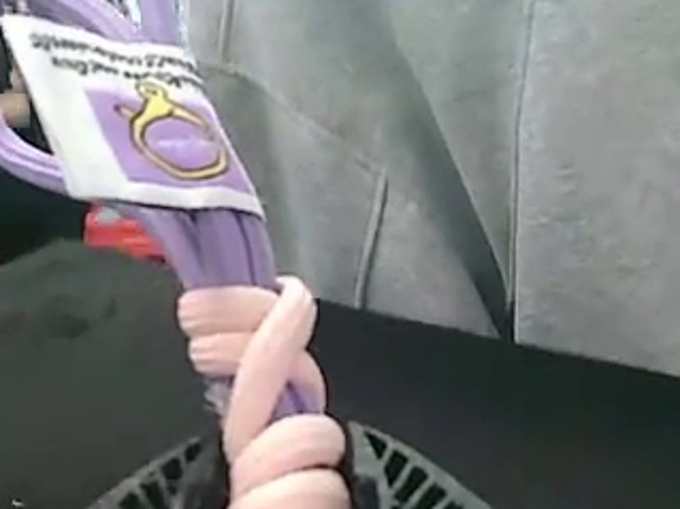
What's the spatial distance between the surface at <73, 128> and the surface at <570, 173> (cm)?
40.7cm
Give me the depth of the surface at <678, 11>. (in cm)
44.6cm
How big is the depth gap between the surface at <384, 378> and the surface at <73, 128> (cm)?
36.7cm
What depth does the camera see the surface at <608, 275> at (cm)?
50.9cm
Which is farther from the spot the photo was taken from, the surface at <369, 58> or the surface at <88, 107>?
The surface at <369, 58>
